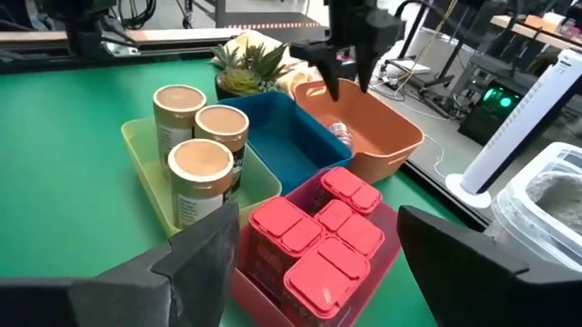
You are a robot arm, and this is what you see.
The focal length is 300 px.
Answer down or up: on screen, which way is the orange tray @ (386, 136) from the yellow-green tray @ (259, 189)? Answer: up
Okay, so there's the orange tray @ (386, 136). Is the red cap @ (342, 183) closer to the camera than that, or farther? Answer: closer
Is the end effector offset to the left relative to the red cap @ (342, 183)? True or false? Answer: True
Across the image, toward the yellow-green tray @ (259, 189), which way does the orange tray @ (386, 136) need to go? Left or right? Answer: left
